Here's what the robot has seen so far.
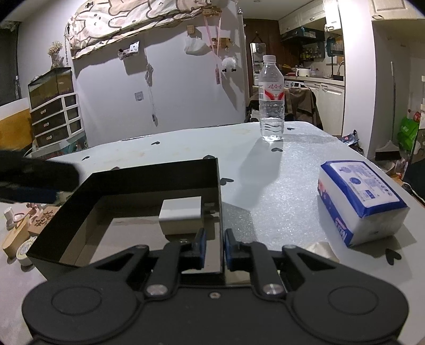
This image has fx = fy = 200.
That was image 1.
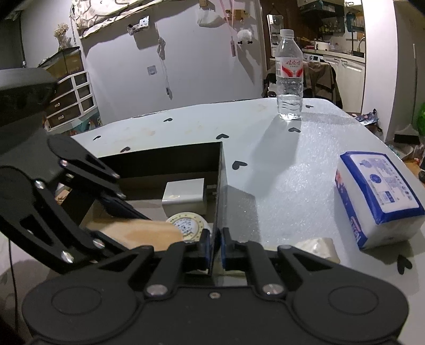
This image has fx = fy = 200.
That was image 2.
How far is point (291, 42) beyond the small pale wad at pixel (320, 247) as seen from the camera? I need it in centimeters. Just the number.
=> 16.9
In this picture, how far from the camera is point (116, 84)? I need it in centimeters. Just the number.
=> 107.1
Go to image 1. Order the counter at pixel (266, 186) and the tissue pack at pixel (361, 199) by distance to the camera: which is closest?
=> tissue pack
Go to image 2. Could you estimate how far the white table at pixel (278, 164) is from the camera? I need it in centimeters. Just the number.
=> 30.8
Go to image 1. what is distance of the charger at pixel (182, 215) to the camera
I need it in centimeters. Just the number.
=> 22.6
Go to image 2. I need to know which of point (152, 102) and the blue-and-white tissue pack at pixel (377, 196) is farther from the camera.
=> point (152, 102)
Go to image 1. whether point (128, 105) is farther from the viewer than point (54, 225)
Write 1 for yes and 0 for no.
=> 1
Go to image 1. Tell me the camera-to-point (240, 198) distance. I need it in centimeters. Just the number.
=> 29.5
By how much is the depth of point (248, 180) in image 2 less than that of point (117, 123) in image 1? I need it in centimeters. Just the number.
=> 88.3
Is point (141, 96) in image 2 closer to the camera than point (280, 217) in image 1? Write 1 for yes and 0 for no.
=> 0
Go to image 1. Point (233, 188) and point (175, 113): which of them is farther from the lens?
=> point (175, 113)
